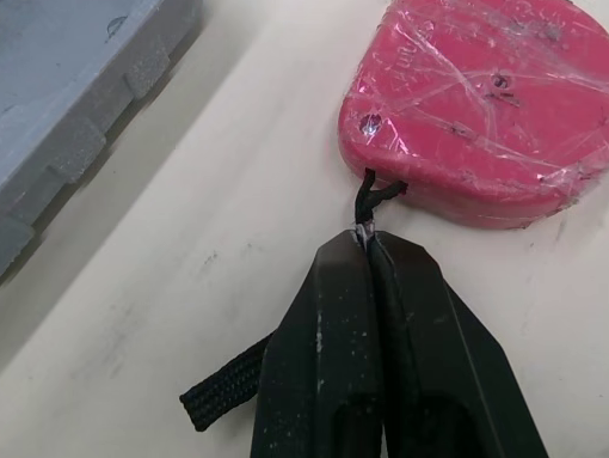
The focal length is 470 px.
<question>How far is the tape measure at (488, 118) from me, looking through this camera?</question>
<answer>It's 9.3 cm away.</answer>
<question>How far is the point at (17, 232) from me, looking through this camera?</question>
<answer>It's 9.9 cm away.</answer>
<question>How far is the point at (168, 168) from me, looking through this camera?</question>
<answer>It's 11.2 cm away.</answer>
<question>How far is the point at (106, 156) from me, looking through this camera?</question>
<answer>It's 11.4 cm away.</answer>
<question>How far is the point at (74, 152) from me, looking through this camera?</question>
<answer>It's 10.2 cm away.</answer>
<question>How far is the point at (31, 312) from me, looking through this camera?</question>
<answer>It's 10.3 cm away.</answer>
